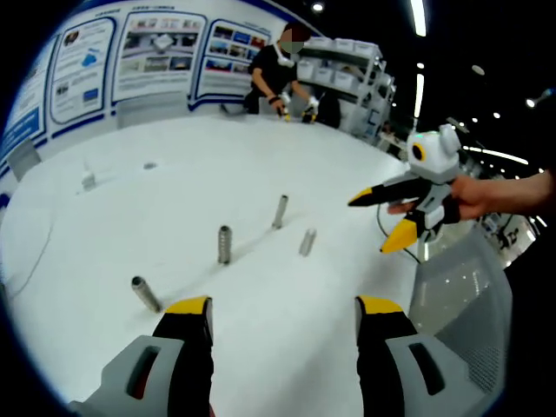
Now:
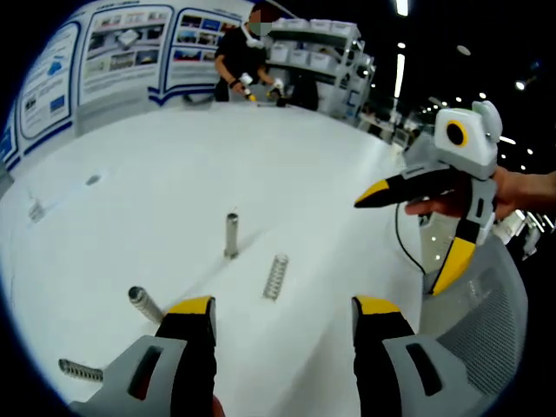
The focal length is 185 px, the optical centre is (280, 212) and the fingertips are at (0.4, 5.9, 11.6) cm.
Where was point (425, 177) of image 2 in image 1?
[401, 185]
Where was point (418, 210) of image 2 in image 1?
[397, 210]
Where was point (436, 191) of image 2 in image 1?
[411, 195]
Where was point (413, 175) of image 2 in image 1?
[391, 184]
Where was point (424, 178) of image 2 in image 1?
[400, 186]
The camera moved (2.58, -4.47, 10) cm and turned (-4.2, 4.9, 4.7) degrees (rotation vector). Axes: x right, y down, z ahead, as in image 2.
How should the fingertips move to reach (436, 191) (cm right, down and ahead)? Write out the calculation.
In image 1: (411, 195)
Lens distortion: too large to triangulate
Depth ≈ 15.7 cm
Right of the camera ≈ 18.1 cm
Down from the camera ≈ -2.5 cm
Offset = (right, down, depth) - fingertips = (18.1, -2.5, 15.7) - (0.4, 5.9, 11.6) = (17.7, -8.4, 4.1) cm
Would closing now pinch that exact spot? no
